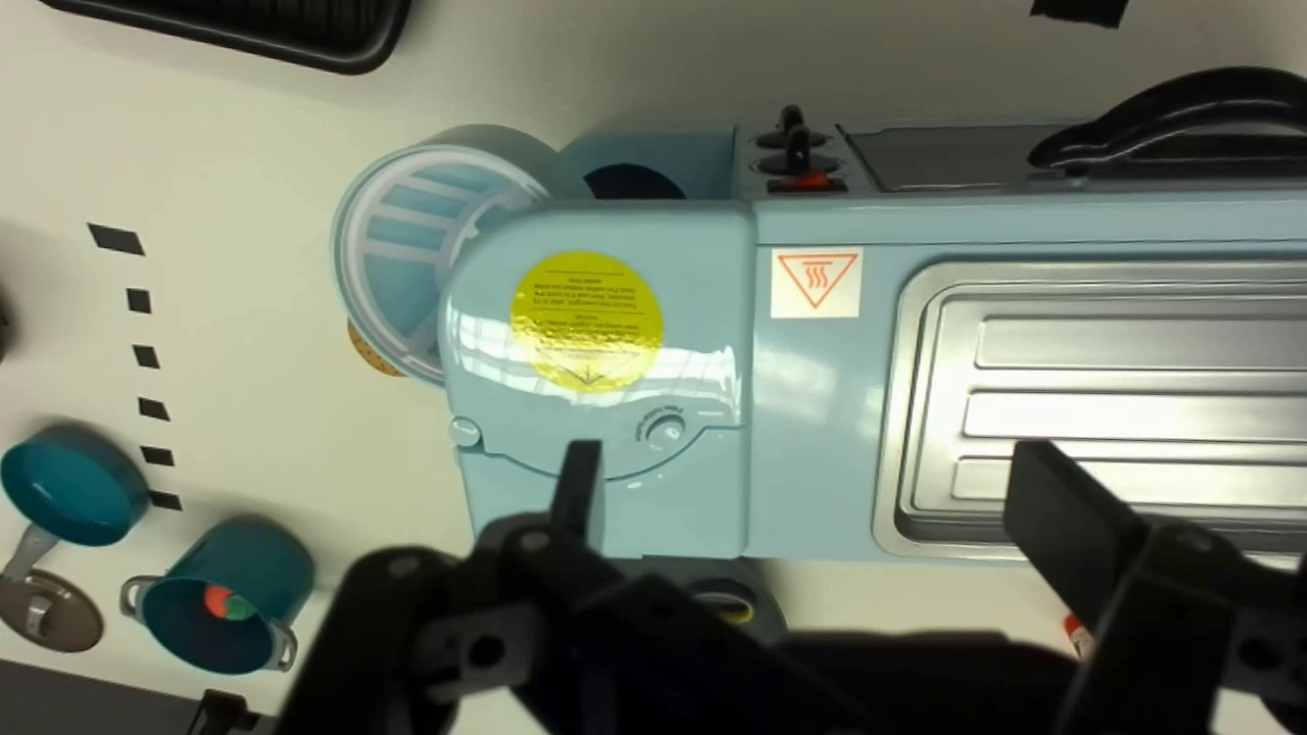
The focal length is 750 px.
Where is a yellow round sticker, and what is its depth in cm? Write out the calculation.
Pixel: (587, 317)
Endpoints: (533, 268), (640, 376)
Apparent size = √((640 − 533)² + (376 − 268)²) = 152 px
Real size ≈ 6.4 cm
Depth = focal length × real size ÷ apparent size = 750 × 6.4 ÷ 152 = 31.6 cm
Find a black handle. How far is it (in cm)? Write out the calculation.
Pixel: (1222, 95)
Endpoints: (1165, 81), (1168, 163)
Apparent size = √((1168 − 1165)² + (163 − 81)²) = 82 px
Real size ≈ 3.1 cm
Depth = focal length × real size ÷ apparent size = 750 × 3.1 ÷ 82 = 28.4 cm
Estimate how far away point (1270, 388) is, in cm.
30.2
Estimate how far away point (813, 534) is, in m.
0.354
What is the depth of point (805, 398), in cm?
32.3
